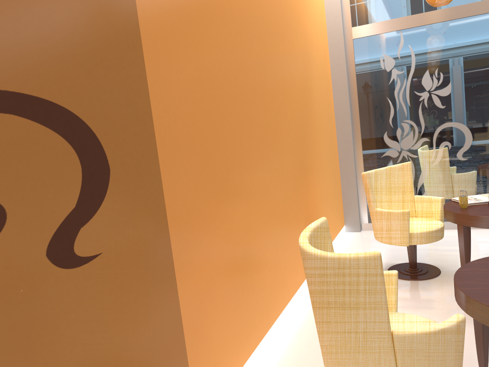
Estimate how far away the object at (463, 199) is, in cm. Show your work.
Opposite edges: (462, 189), (463, 208)
True span ≈ 15.5 cm
Span in pixels = sqrt((463 - 462)^2 + (208 - 189)^2) = 19 px
Focal length ≈ 420 px
Distance from the camera = focal length * true span / span in pixels = 420 * 15.5 / 19 = 342.6 cm
